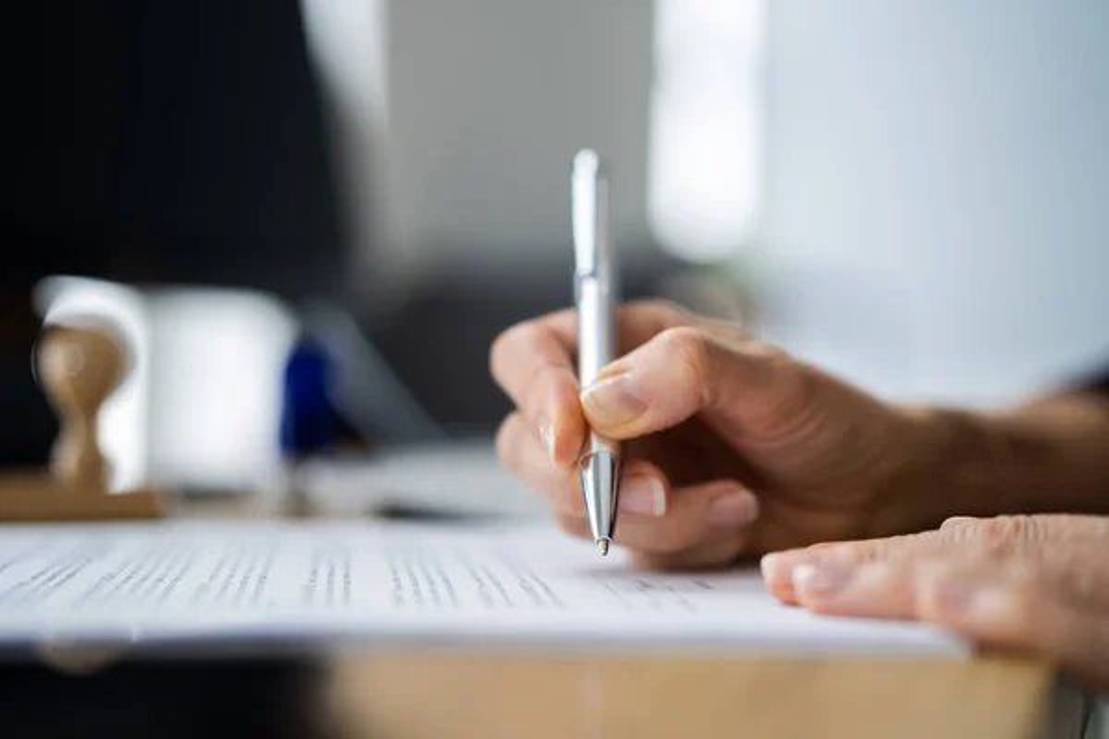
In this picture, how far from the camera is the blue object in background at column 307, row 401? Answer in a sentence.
The z-distance from the camera to the blue object in background at column 307, row 401 is 95.7 centimetres.
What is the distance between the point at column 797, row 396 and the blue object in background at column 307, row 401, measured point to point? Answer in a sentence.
The direct distance between the point at column 797, row 396 and the blue object in background at column 307, row 401 works out to 44.0 centimetres.
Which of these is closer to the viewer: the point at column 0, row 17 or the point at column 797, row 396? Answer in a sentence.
The point at column 0, row 17 and the point at column 797, row 396 differ in depth, and the closer of them is the point at column 797, row 396.
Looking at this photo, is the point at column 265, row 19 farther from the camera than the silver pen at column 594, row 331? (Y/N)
Y
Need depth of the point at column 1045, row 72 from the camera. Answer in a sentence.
The camera is separated from the point at column 1045, row 72 by 108.1 centimetres.
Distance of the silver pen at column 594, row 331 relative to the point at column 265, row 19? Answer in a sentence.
Between the point at column 265, row 19 and the silver pen at column 594, row 331, the distance is 48.9 centimetres.
